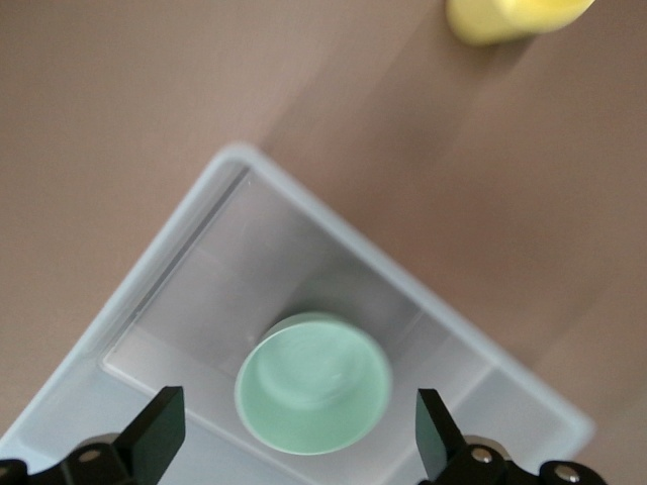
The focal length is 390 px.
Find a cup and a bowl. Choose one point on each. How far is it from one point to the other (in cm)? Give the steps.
Cup: pixel (511, 15), depth ≈ 23.3 cm
Bowl: pixel (312, 380), depth ≈ 32.9 cm
Offset in the image plane ≈ 28.0 cm
Depth offset = 32.9 - 23.3 = 9.6 cm
Distance = sqrt(offset in the image plane^2 + depth offset^2) = sqrt(28.0^2 + 9.6^2) = 29.6 cm
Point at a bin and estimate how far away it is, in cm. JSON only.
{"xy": [182, 244], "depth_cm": 30.3}
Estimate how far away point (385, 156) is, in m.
0.301
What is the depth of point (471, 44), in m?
0.286
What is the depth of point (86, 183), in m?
0.284
